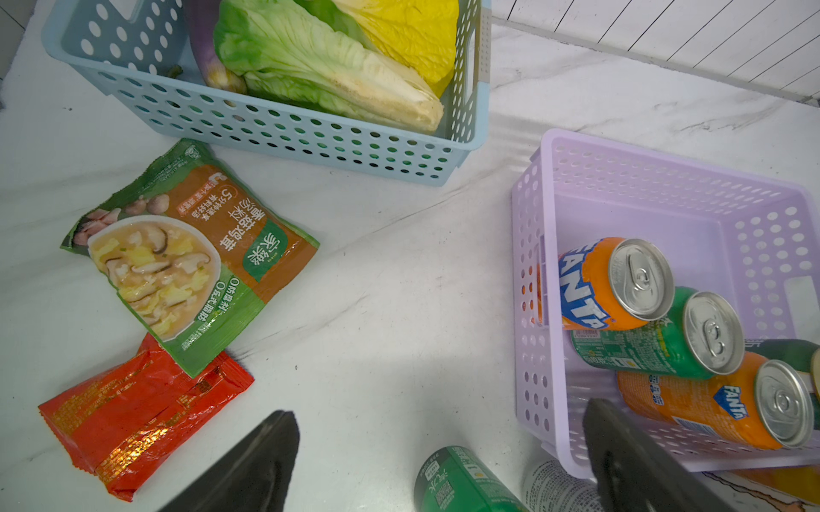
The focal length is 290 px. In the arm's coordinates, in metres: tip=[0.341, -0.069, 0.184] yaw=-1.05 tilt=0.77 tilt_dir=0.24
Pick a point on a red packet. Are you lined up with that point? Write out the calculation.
Red packet: pixel (124, 418)
Where the gripper would land if lowered straight down: (376, 370)
Error right in the image ≈ -0.166 m
Error up in the image ≈ -0.021 m
Image right, in the arm's axes = (cos(yaw), sin(yaw)) = (cos(-1.05), sin(-1.05)) = (0.498, -0.867)
Image up, in the arm's axes = (-sin(yaw), cos(yaw)) = (0.867, 0.498)
Move = error right * image right + error up * image up = -0.166 * (0.498, -0.867) + (-0.021) * (0.867, 0.498) = (-0.101, 0.133) m
New position = tip + move = (0.341, -0.069) + (-0.101, 0.133) = (0.240, 0.064) m
Distance to move = sqrt((-0.101)^2 + 0.133^2) = 0.167 m
Lined up (within 0.02 m)? 0.167 >= 0.02, so no
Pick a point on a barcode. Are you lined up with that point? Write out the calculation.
Barcode: pixel (690, 425)
Where the gripper would land if lowered straight down: (376, 370)
Error right in the image ≈ 0.247 m
Error up in the image ≈ -0.040 m
Image right, in the arm's axes = (cos(yaw), sin(yaw)) = (cos(-1.05), sin(-1.05)) = (0.498, -0.867)
Image up, in the arm's axes = (-sin(yaw), cos(yaw)) = (0.867, 0.498)
Move = error right * image right + error up * image up = 0.247 * (0.498, -0.867) + (-0.040) * (0.867, 0.498) = (0.088, -0.234) m
New position = tip + move = (0.341, -0.069) + (0.088, -0.234) = (0.429, -0.303) m
Distance to move = sqrt(0.088^2 + (-0.234)^2) = 0.250 m
Lined up (within 0.02 m)? 0.250 >= 0.02, so no
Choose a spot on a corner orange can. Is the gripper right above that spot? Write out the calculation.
Corner orange can: pixel (616, 283)
Where the gripper would land if lowered straight down: (376, 370)
Error right in the image ≈ 0.146 m
Error up in the image ≈ 0.058 m
Image right, in the arm's axes = (cos(yaw), sin(yaw)) = (cos(-1.05), sin(-1.05)) = (0.498, -0.867)
Image up, in the arm's axes = (-sin(yaw), cos(yaw)) = (0.867, 0.498)
Move = error right * image right + error up * image up = 0.146 * (0.498, -0.867) + 0.058 * (0.867, 0.498) = (0.123, -0.098) m
New position = tip + move = (0.341, -0.069) + (0.123, -0.098) = (0.464, -0.167) m
Distance to move = sqrt(0.123^2 + (-0.098)^2) = 0.157 m
Lined up (within 0.02 m)? 0.157 >= 0.02, so no
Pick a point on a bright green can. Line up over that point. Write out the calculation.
Bright green can: pixel (690, 345)
Where the gripper would land if lowered straight down: (376, 370)
Error right in the image ≈ 0.198 m
Error up in the image ≈ 0.019 m
Image right, in the arm's axes = (cos(yaw), sin(yaw)) = (cos(-1.05), sin(-1.05)) = (0.498, -0.867)
Image up, in the arm's axes = (-sin(yaw), cos(yaw)) = (0.867, 0.498)
Move = error right * image right + error up * image up = 0.198 * (0.498, -0.867) + 0.019 * (0.867, 0.498) = (0.115, -0.162) m
New position = tip + move = (0.341, -0.069) + (0.115, -0.162) = (0.456, -0.231) m
Distance to move = sqrt(0.115^2 + (-0.162)^2) = 0.199 m
Already lined up (within 0.02 m)? 0.199 >= 0.02, so no
